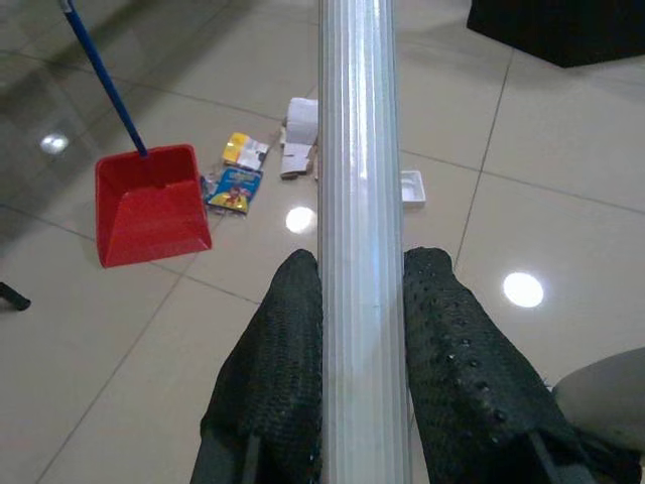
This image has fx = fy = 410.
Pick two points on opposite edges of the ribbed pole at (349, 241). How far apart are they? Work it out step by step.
Physical size ≈ 1.9 cm
Edges: (319, 242), (400, 241)
Size in pixels = √((400 - 319)² + (242 - 241)²) = 81 px
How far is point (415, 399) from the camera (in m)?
0.068
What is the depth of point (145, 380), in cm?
81.1
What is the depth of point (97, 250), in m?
0.977
